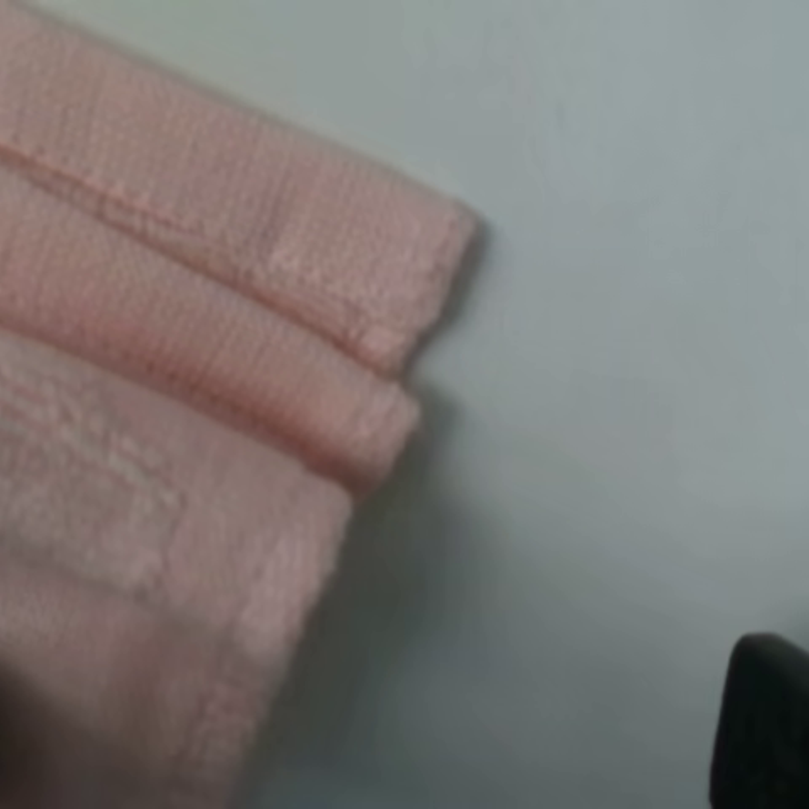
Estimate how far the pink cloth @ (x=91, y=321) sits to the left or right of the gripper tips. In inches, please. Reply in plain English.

The off-center distance of the pink cloth @ (x=91, y=321) from the gripper centerline is 1.0 inches to the left.

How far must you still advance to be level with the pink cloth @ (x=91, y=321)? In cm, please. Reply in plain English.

Measured along the approach axis, the fingertips are short of the pink cloth @ (x=91, y=321) by 1.2 centimeters.

